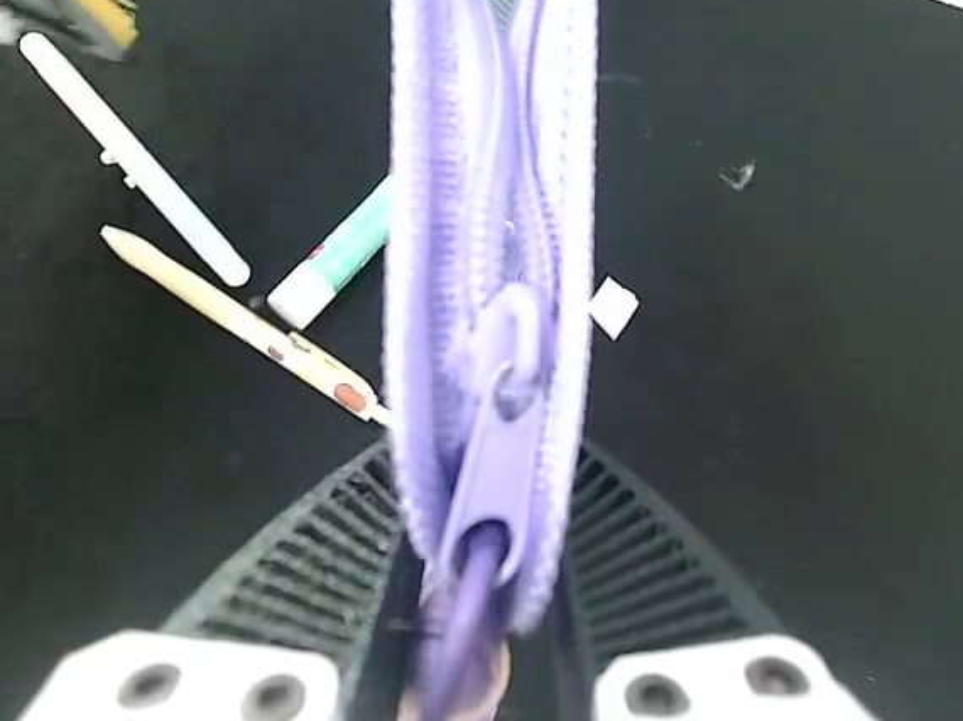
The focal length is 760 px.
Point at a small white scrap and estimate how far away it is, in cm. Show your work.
Position in the image: (614, 308)
Endpoints: (598, 325), (627, 287)
Span in pixels = √((627 − 598)² + (325 − 287)²) = 48 px
Actual span ≈ 2.5 cm
Depth = focal length × actual span ÷ span in pixels = 760 × 2.5 ÷ 48 = 39.6 cm
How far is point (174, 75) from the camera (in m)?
0.348
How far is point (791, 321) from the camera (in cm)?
39.4
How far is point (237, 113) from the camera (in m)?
0.351
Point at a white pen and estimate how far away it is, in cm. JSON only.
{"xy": [137, 164], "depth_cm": 33.2}
